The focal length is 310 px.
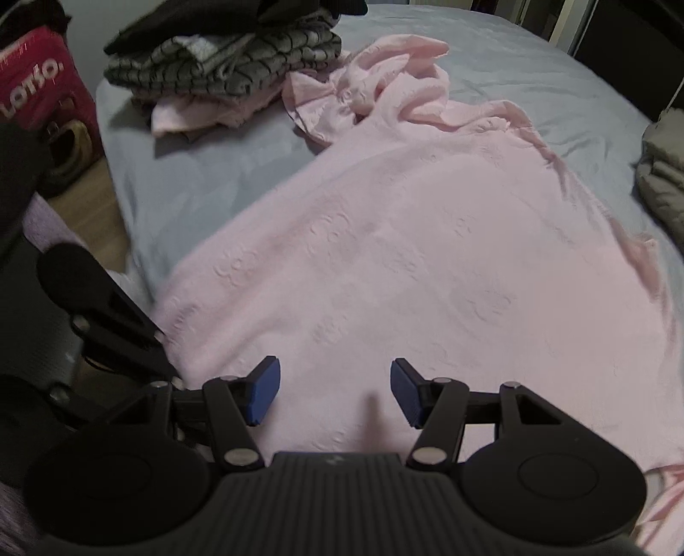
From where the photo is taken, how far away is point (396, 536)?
0.111ft

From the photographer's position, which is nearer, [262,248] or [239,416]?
[239,416]

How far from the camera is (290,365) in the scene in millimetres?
201

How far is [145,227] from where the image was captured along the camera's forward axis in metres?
0.265

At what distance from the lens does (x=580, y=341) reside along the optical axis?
0.213 metres

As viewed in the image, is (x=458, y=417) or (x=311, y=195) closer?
(x=458, y=417)

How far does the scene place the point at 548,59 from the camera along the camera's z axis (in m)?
0.681

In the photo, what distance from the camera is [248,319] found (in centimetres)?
21.2

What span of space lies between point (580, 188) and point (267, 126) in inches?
15.33

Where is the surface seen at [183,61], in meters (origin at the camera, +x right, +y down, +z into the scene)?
(-0.157, -0.232, 0.239)

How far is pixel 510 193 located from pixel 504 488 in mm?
313

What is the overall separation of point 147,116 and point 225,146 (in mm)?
161

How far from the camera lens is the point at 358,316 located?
0.704 feet

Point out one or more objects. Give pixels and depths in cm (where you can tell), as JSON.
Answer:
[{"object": "garment", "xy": [406, 256], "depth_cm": 23.5}, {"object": "red bag", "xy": [38, 86]}]

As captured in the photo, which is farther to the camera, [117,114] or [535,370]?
[117,114]

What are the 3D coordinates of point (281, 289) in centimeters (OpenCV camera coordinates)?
(-3.9, 0.0, 22.1)

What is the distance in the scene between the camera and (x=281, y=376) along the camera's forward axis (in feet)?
0.649

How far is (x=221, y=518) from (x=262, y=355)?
0.171 m
